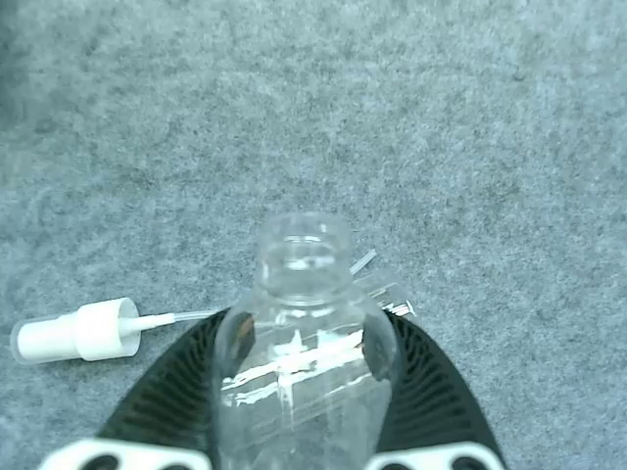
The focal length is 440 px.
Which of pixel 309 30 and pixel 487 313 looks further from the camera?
pixel 487 313

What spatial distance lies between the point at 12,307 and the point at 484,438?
0.592ft

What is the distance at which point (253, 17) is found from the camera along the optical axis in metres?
0.173

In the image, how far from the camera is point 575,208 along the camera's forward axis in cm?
20.3

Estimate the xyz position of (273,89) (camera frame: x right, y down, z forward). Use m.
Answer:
(-0.020, -0.059, 0.177)

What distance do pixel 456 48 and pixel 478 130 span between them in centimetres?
3.6

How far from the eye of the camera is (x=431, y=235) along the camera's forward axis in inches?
7.71

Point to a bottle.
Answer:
(294, 362)

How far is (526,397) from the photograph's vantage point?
21.3cm

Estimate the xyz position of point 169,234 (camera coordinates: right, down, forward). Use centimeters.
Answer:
(-6.3, 0.0, 18.0)

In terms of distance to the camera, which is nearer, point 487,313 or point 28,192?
point 28,192

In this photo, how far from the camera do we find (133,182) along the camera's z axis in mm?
175

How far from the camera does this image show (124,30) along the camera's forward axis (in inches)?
6.58

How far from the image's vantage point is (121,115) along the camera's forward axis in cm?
17.1

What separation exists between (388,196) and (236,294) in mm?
77

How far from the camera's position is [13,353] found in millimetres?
161

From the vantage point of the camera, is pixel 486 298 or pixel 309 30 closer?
pixel 309 30

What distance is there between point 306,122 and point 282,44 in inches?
1.24
